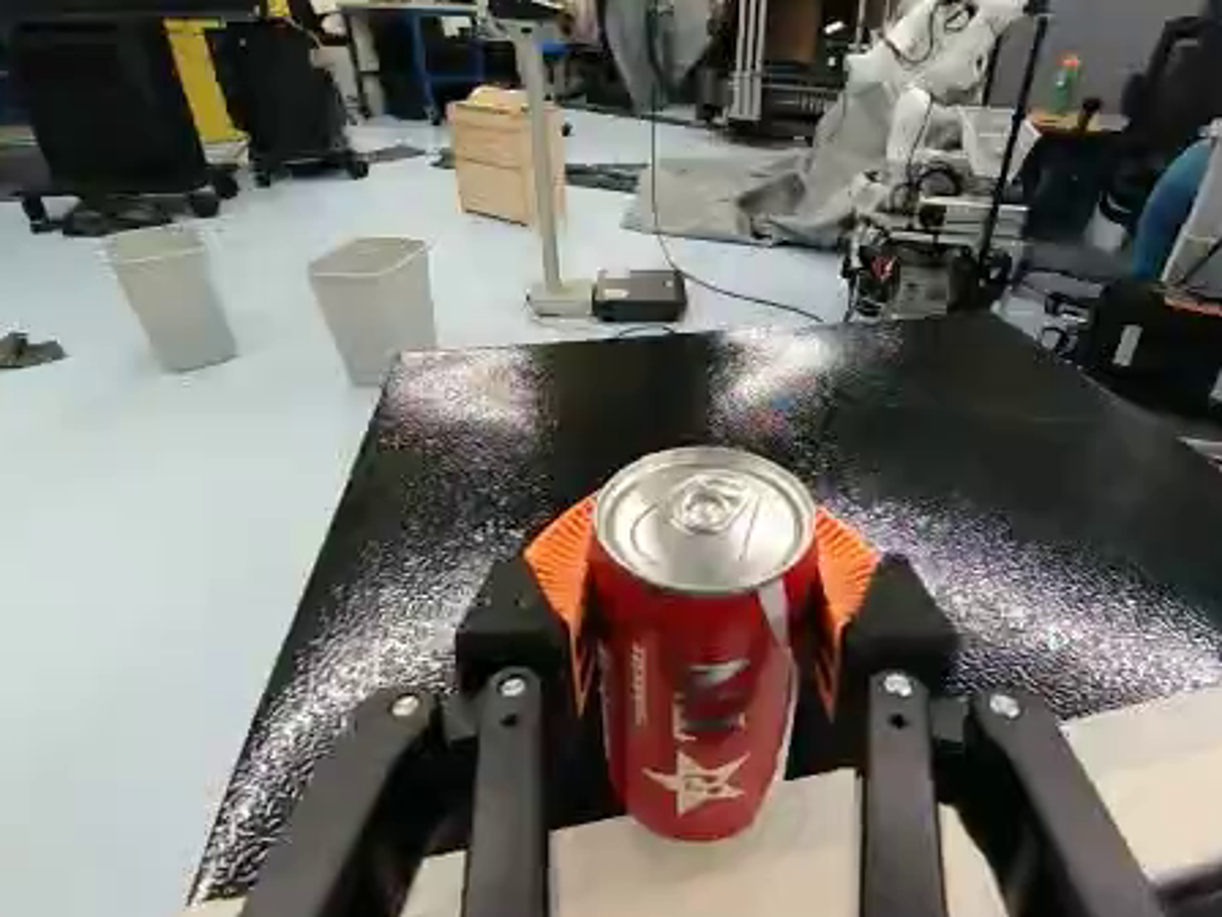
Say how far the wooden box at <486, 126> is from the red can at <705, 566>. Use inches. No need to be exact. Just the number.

142

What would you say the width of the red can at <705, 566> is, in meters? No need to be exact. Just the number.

0.05

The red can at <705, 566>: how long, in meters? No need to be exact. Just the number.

0.11

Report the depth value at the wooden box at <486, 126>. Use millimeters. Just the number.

3248

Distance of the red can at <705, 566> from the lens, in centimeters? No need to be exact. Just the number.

15

